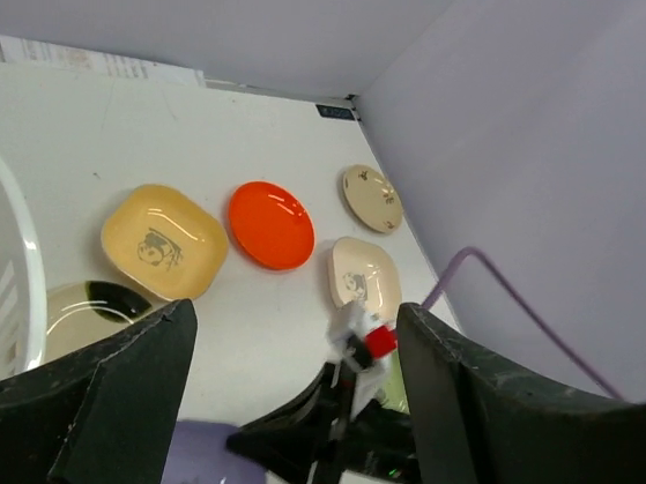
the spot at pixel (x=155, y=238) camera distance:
58.0 centimeters.
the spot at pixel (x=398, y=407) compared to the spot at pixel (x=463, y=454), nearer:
The spot at pixel (x=463, y=454).
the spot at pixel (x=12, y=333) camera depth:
35.5 centimeters.
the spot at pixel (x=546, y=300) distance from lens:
82.8 centimeters.
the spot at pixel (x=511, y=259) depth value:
86.4 centimeters.
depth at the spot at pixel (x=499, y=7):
83.1 centimeters.
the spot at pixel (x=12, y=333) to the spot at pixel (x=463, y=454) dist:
39.2 centimeters.
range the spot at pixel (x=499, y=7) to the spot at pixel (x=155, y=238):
72.1 centimeters.
